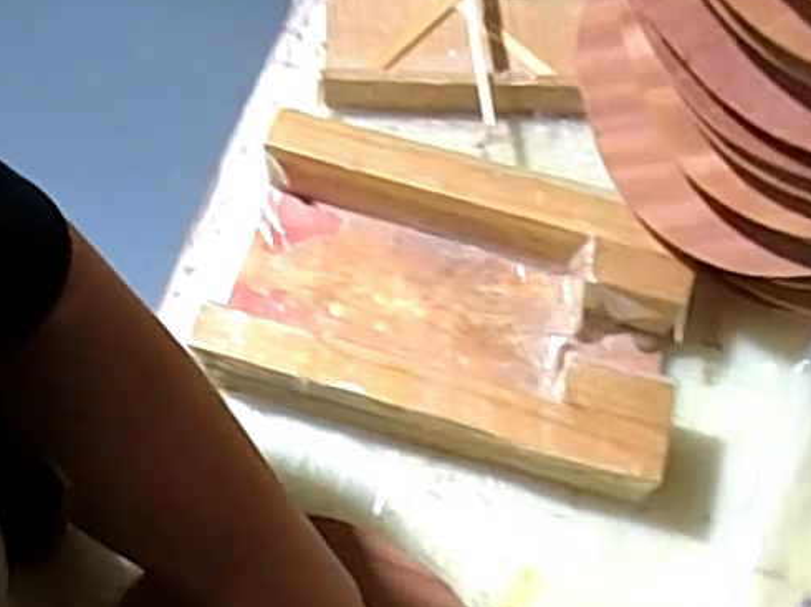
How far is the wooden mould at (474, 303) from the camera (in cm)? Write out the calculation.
Opposite edges: (198, 309), (672, 440)
Physical size ≈ 29.5 cm
Size in pixels = √((672 - 198)² + (440 - 309)²) = 492 px
Focal length ≈ 940 px
Depth = focal length × physical size / size in pixels = 940 × 29.5 / 492 = 56.4 cm
